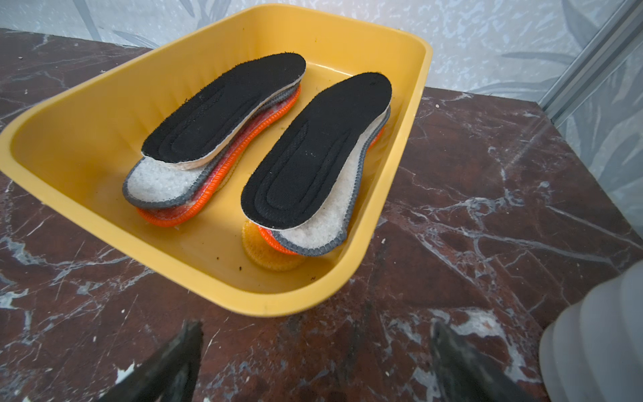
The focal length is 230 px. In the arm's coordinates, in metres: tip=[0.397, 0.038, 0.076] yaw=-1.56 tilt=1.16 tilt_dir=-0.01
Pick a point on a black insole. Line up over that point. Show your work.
Black insole: at (289, 186)
Spot straight below the gripper: (310, 356)
Error right in the picture ≈ -0.020 m
Error up in the picture ≈ 0.101 m
Picture right, in the arm's axes = (cos(yaw), sin(yaw)) = (cos(-1.56), sin(-1.56)) = (0.011, -1.000)
Picture up, in the arm's axes = (-sin(yaw), cos(yaw)) = (1.000, 0.011)
Move = error right × picture right + error up × picture up = -0.020 × (0.011, -1.000) + 0.101 × (1.000, 0.011) = (0.101, 0.021) m
New position = tip + move = (0.397, 0.038) + (0.101, 0.021) = (0.498, 0.059) m
Distance to move = √(0.101² + 0.021²) = 0.103 m
Lined up to begin with (within 0.02 m)? 0.103 ≥ 0.02, so no
